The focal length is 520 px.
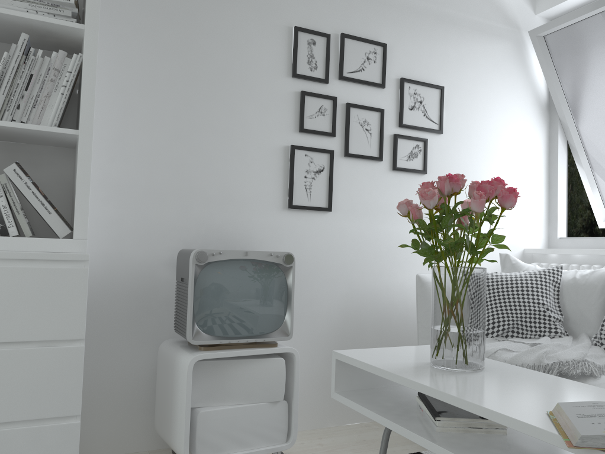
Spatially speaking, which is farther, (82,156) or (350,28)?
(350,28)

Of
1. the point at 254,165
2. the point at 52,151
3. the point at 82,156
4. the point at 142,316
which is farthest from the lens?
the point at 254,165

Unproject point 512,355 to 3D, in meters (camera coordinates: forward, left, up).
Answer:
(2.08, -0.83, -0.51)

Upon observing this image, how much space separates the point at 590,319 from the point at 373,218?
1094 millimetres

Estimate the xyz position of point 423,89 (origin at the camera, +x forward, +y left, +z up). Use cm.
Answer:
(287, -66, 75)

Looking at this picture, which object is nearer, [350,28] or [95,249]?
[95,249]

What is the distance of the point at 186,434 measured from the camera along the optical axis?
6.03ft

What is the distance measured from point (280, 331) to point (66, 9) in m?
1.43

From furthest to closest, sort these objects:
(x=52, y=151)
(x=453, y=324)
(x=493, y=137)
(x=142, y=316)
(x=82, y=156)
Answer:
(x=493, y=137)
(x=142, y=316)
(x=52, y=151)
(x=82, y=156)
(x=453, y=324)

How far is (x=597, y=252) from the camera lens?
2.76 meters

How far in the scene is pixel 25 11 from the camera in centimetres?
181

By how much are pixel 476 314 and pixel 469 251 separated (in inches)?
7.4

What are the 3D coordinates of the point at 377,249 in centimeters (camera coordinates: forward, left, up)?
(273, -39, -12)

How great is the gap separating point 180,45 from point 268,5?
49 centimetres

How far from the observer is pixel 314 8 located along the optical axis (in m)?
2.60

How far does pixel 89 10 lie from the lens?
1859 mm

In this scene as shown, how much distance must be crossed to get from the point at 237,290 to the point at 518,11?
254cm

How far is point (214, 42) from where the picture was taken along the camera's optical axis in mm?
2376

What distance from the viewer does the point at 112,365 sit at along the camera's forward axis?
214 cm

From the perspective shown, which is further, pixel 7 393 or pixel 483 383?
pixel 7 393

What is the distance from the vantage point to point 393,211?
2.78 metres

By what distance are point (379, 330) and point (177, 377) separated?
1.17 metres

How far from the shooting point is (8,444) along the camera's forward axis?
1.60 metres
